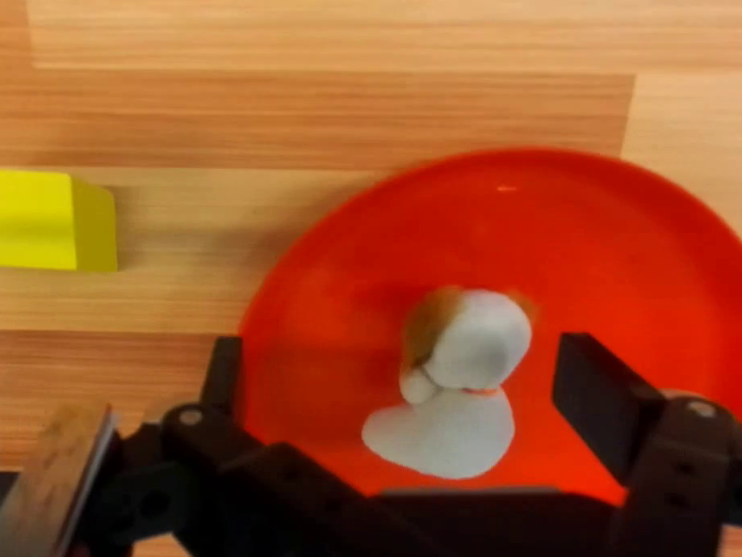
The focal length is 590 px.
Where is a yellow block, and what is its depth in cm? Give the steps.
Location: (16, 219)
Edge pixels: (17, 267), (22, 170)
Apparent size = √((22 − 17)² + (267 − 170)²) = 97 px
Actual size ≈ 3.0 cm
Depth = focal length × actual size / apparent size = 590 × 3.0 / 97 = 18.2 cm
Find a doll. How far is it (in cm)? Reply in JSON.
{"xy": [457, 403], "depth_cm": 19.6}
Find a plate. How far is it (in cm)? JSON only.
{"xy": [635, 258], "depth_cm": 20.5}
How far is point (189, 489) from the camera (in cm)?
11.0
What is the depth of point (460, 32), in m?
0.190
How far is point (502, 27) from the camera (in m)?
0.188
